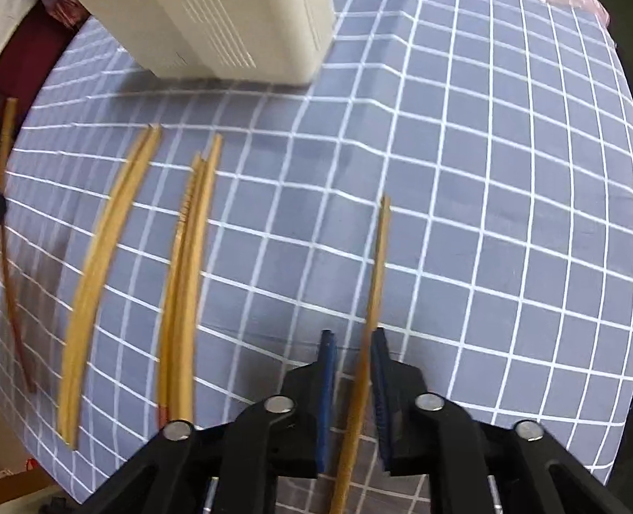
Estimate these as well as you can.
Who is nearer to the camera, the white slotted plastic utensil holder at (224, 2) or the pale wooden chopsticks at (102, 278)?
the white slotted plastic utensil holder
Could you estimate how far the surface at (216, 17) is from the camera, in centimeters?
around 12.3 cm
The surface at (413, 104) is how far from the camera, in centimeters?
around 16.1 cm
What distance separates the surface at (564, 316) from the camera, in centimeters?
around 12.8 cm
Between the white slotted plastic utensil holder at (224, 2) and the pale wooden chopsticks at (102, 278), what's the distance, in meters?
around 0.173 m
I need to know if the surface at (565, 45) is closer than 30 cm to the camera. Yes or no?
yes
